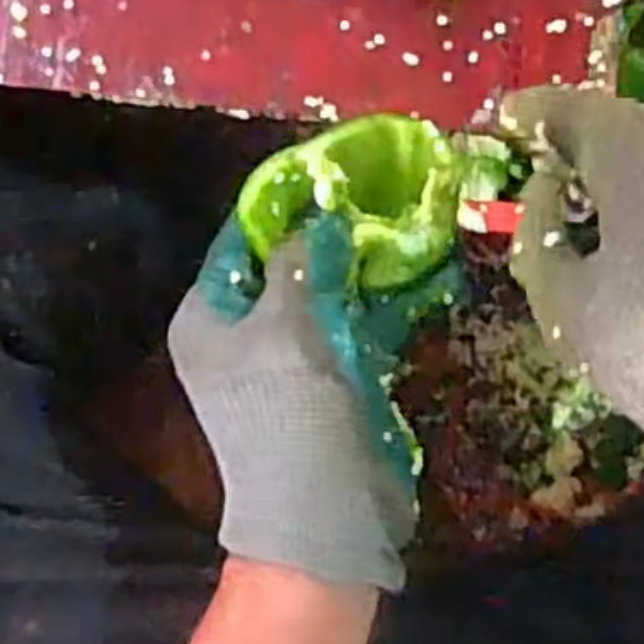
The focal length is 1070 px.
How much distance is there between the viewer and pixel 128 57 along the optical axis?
521mm

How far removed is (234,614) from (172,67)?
26.0 cm

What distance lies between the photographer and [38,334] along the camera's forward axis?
0.52 m

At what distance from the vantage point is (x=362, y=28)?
0.50m

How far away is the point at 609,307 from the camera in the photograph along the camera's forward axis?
0.37 m

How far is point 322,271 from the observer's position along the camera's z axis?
0.40 metres

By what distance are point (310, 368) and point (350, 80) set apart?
179mm

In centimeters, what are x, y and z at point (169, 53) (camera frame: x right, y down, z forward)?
(-7.3, -13.0, 51.6)

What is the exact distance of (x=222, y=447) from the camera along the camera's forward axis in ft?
1.32

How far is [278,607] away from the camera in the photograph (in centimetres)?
37.4

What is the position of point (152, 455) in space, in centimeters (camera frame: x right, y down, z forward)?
(-7.2, 5.6, 49.5)

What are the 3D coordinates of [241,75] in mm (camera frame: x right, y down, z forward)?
(-39, -118, 510)

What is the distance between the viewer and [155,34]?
20.40 inches

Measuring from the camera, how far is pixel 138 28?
20.49 inches
